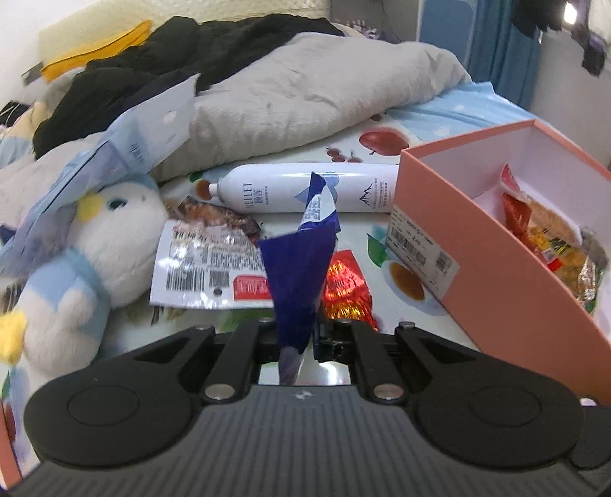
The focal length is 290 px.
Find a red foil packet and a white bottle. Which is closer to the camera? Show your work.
Red foil packet: at (346, 297), depth ≈ 25.4 cm
White bottle: at (359, 187), depth ≈ 31.0 cm
Comparison: 25.4 < 31.0
Closer: red foil packet
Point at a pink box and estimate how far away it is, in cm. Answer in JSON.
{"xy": [518, 313], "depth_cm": 16.4}
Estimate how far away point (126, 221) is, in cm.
22.6
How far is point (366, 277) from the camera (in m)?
0.285
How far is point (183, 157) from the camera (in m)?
0.377
